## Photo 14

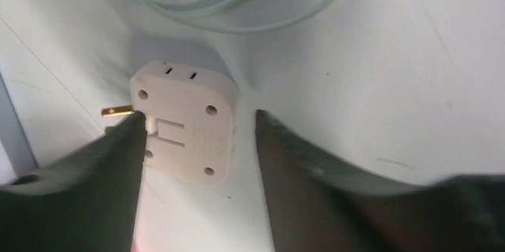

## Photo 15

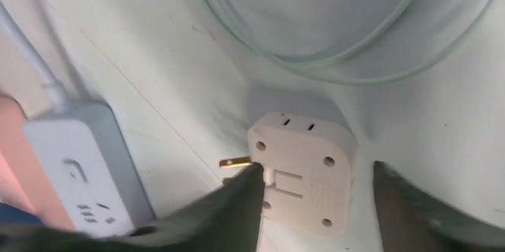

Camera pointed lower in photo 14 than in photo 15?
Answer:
Yes.
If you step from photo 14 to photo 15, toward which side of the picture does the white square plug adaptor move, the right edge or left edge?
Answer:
Right edge.
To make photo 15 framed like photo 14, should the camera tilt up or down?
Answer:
Down.
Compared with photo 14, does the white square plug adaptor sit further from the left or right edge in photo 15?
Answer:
Left.
